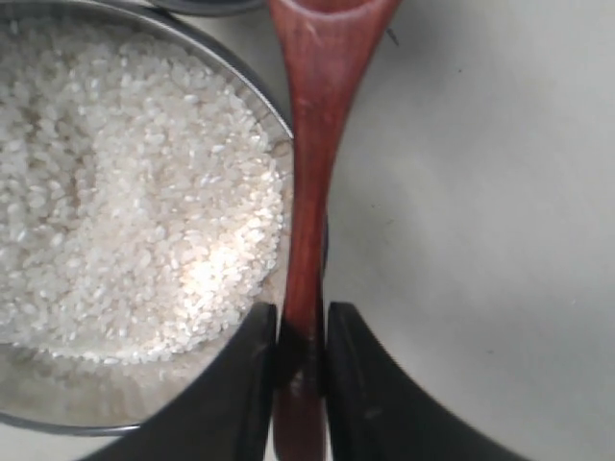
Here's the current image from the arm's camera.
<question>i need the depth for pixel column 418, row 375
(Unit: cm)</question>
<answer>26.3 cm</answer>
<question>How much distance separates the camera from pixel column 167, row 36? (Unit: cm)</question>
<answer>13.7 cm</answer>
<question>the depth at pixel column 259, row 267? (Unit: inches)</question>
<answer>7.0 in</answer>
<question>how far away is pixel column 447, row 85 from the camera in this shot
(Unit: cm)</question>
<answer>19.6 cm</answer>
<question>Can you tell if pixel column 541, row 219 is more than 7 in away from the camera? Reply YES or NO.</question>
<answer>YES</answer>
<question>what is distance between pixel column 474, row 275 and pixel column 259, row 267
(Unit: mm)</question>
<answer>120 mm</answer>
